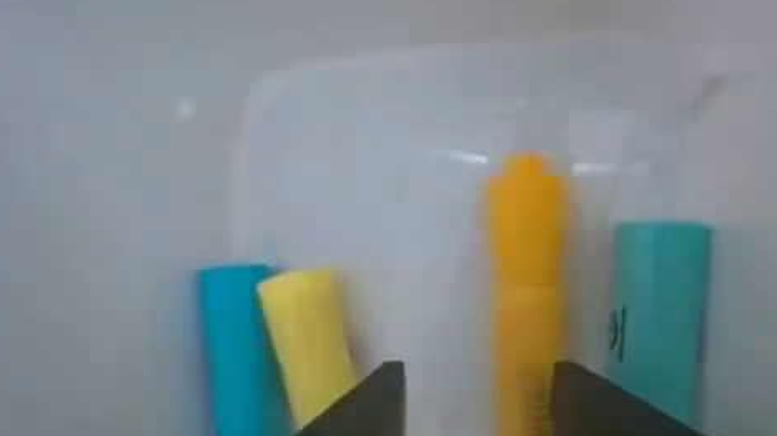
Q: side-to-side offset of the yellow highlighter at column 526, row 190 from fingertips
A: Right 1.1cm
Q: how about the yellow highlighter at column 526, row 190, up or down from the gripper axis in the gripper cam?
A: Up
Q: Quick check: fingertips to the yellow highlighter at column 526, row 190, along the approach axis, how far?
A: 2.6cm
